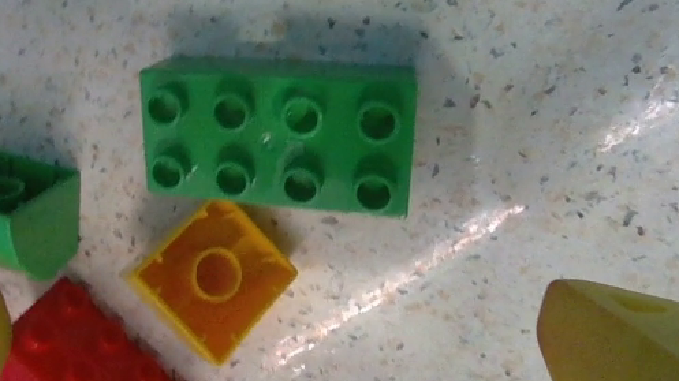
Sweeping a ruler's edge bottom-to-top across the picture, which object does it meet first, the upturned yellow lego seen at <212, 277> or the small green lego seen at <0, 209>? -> the upturned yellow lego
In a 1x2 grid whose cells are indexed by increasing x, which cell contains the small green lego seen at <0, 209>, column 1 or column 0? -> column 0
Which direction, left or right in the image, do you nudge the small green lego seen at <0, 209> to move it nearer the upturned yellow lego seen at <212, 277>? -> right
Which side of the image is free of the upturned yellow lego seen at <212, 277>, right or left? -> right
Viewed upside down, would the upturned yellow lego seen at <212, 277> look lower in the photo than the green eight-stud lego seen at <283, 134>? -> no
